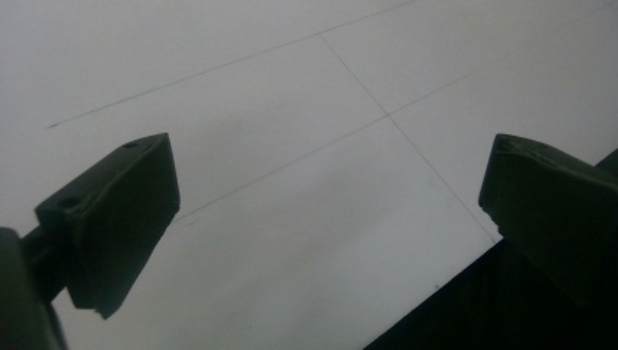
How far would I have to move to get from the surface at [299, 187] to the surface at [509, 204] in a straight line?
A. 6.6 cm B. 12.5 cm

B. 12.5 cm

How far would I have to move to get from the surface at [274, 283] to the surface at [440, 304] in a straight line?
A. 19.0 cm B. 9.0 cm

B. 9.0 cm

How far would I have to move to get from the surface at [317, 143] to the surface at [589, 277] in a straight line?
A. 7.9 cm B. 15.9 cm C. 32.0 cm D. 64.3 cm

B. 15.9 cm

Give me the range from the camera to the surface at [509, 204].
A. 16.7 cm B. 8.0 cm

B. 8.0 cm

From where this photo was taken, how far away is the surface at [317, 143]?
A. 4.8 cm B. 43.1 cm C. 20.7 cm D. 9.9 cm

C. 20.7 cm

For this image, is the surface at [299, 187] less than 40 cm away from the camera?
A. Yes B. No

A. Yes

